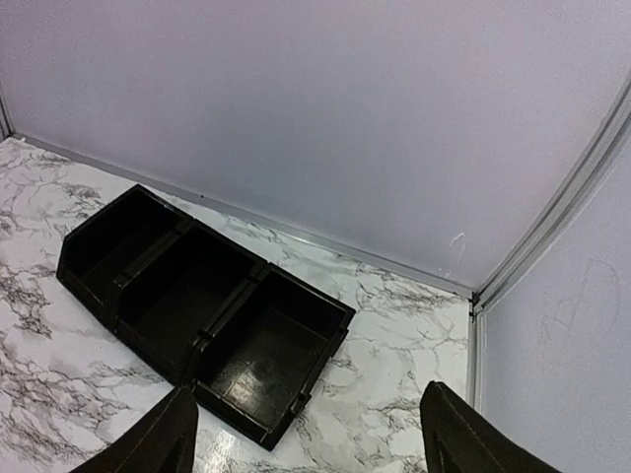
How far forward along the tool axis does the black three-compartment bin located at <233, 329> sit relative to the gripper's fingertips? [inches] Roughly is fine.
9 in from the fingertips.

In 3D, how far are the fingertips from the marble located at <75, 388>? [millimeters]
Close to 384 mm.

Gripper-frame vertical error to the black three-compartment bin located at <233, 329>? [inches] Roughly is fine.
Go 7 in down.

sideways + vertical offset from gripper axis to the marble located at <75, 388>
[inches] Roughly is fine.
It's 11 in left and 9 in down.

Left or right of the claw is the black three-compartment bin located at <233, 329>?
Left for the black three-compartment bin located at <233, 329>.

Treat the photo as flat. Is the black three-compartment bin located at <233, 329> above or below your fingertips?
In the photo, the black three-compartment bin located at <233, 329> is above the fingertips.

